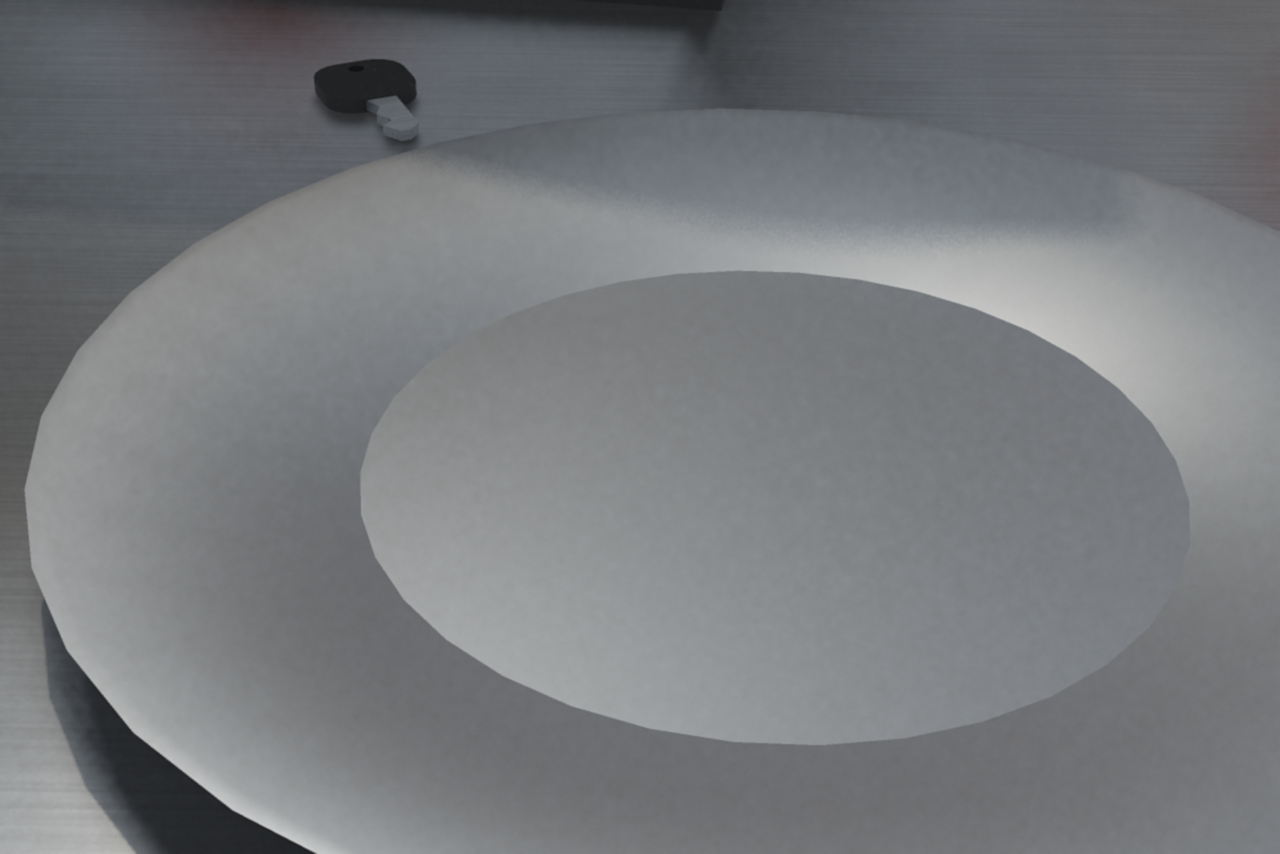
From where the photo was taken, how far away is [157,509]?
0.314 m

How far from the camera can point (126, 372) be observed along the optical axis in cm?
34.5

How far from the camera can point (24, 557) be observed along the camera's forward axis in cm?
32.4

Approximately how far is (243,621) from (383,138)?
195mm

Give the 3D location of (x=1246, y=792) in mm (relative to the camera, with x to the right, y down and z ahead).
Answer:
(80, 48, 261)

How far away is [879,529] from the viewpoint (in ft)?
1.071

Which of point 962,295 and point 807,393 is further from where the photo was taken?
point 962,295

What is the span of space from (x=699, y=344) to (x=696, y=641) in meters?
0.089

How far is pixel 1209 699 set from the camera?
0.283 meters

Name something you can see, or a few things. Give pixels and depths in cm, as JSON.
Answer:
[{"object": "plate", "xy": [694, 499], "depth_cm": 33.3}]

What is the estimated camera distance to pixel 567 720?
0.932ft

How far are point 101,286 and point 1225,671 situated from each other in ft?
0.767

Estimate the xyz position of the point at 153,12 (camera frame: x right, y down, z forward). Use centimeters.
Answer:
(-13.0, -11.1, 52.7)

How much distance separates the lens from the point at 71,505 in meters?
0.310

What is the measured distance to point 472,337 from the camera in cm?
37.7

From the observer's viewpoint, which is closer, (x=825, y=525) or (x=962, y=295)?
(x=825, y=525)

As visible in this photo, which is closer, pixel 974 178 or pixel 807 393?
pixel 807 393

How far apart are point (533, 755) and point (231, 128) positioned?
0.240m
